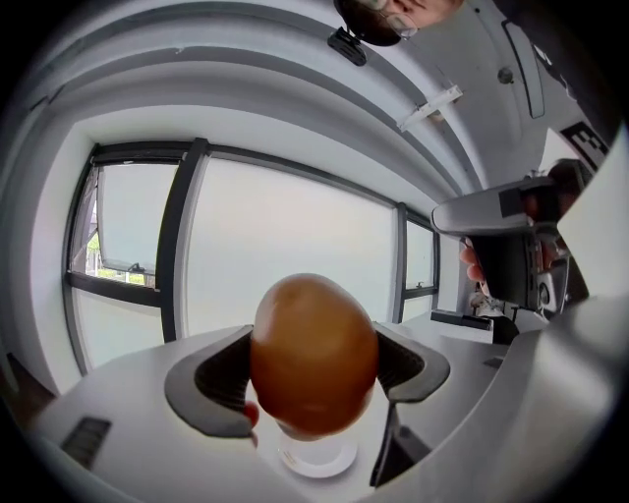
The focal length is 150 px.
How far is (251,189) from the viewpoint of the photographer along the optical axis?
79.8 cm

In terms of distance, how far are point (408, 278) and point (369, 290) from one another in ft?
1.73

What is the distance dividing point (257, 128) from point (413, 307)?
1.97m

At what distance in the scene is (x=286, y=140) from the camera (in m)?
0.66

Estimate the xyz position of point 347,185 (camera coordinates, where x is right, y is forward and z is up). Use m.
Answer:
(0.243, 1.013, 0.491)

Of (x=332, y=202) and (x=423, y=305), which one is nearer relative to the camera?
(x=332, y=202)

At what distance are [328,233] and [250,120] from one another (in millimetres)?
791

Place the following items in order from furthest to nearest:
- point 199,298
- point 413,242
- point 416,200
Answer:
point 413,242
point 416,200
point 199,298

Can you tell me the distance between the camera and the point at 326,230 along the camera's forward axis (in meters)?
1.00

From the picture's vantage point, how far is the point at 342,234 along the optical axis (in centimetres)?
105.7

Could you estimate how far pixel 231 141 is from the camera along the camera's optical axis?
647mm

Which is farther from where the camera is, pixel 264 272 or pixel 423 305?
pixel 423 305

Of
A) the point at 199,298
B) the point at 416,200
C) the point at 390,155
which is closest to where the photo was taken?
the point at 199,298

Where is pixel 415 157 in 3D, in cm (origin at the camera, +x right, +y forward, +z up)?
(78.9, 91.0, 74.2)

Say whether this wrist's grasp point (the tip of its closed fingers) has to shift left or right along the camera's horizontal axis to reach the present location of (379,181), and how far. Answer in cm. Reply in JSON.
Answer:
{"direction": "right", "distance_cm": 46.8}

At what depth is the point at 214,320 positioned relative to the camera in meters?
0.69

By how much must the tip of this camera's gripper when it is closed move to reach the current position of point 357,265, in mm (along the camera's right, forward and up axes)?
(323, 999, -49)

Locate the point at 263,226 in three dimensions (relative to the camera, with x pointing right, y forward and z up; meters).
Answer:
(-0.290, 0.827, 0.151)

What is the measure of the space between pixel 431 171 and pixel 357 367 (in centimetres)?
159.4

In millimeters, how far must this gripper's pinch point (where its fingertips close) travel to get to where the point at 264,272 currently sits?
771

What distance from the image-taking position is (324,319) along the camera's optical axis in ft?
0.23

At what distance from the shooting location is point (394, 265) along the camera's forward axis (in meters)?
1.27

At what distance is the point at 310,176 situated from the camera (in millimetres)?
924

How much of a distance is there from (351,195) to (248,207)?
76.9 centimetres

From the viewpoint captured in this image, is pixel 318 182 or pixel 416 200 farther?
pixel 416 200

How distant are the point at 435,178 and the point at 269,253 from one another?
5.227 ft

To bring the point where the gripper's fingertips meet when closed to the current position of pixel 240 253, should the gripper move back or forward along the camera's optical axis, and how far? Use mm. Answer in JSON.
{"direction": "forward", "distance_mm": 657}
